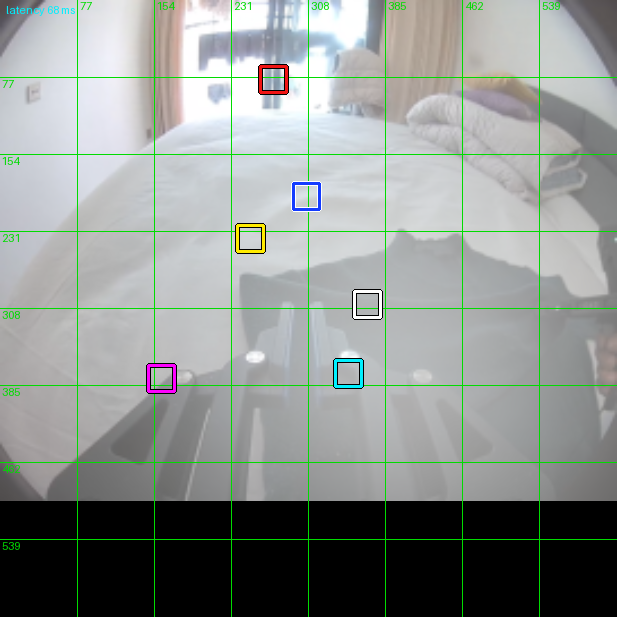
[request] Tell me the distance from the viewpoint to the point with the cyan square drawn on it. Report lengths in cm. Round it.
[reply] Depth: 7 centimetres.
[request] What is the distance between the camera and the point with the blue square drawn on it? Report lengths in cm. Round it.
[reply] Maybe 38 centimetres.
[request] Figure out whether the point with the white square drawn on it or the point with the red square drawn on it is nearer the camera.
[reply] The point with the white square drawn on it.
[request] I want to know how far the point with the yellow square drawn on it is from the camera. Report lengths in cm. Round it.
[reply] Close to 28 centimetres.
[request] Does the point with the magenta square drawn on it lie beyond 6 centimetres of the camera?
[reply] yep
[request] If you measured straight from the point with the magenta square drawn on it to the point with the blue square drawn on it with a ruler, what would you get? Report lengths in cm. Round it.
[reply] My estimate is 32 centimetres.
